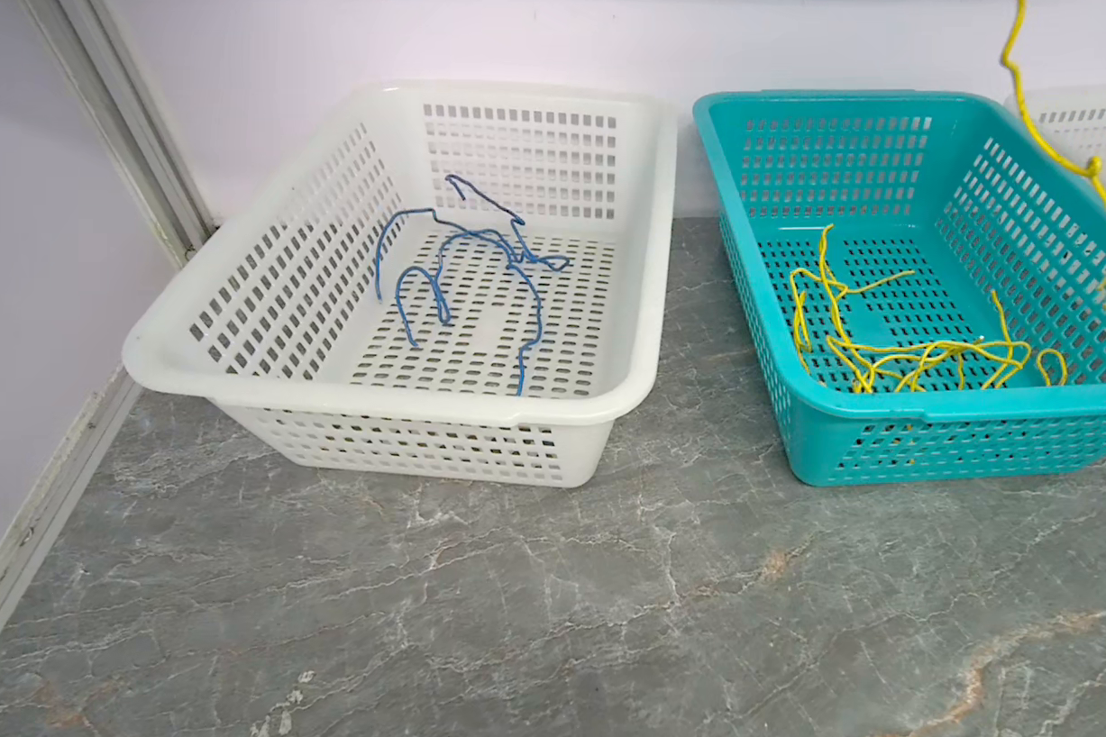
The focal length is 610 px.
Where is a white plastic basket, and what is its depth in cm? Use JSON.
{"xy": [269, 331], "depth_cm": 37.9}
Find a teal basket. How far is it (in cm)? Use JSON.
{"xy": [942, 195], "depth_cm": 55.0}
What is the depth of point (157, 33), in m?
0.479
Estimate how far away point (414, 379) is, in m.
0.429
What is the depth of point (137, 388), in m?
0.425
